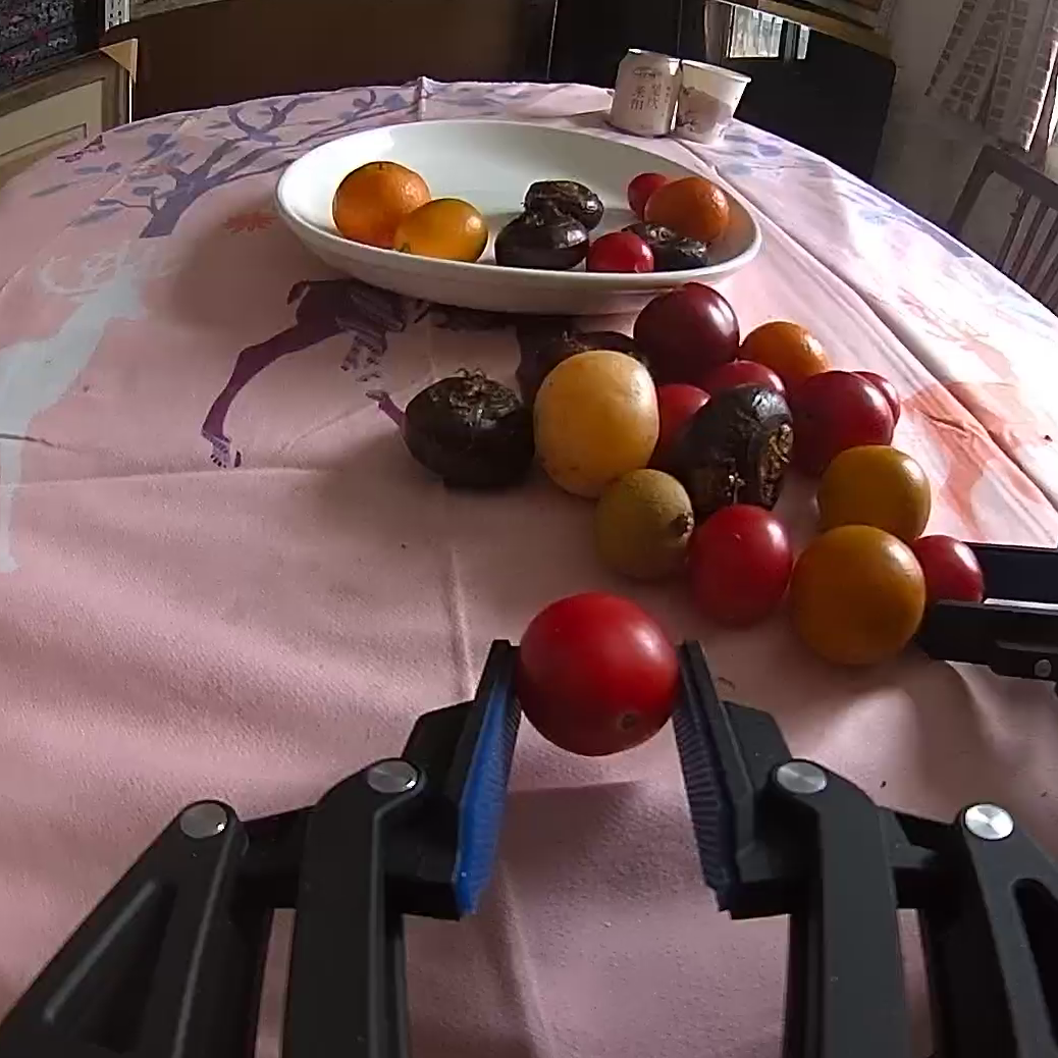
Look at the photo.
farther from camera (the white plate at x=486, y=163 vs the yellow fruit at x=593, y=403)	the white plate
the red tomato at x=599, y=674 width, estimated	3cm
est. distance the red tomato at x=599, y=674 to the yellow fruit at x=593, y=403	8cm
the yellow fruit at x=593, y=403 real width	3cm
further back: the paper cup at x=706, y=104 or the red tomato at x=599, y=674	the paper cup
